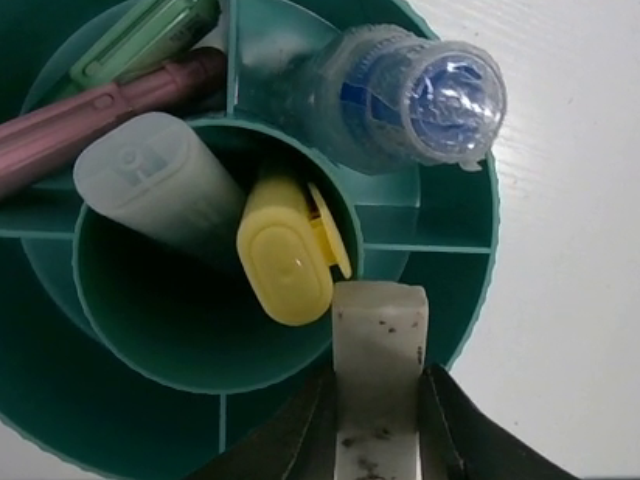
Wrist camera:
Q1. Give the lateral move that would center the gripper on the yellow cap at pixel <291, 246>. Reply in plain English.
A1. Roughly 1.5 cm left for the yellow cap at pixel <291, 246>.

Q2. how far the pink marker at pixel <17, 153> from gripper fingers
Reply in plain English.
A2. approx 10.9 cm

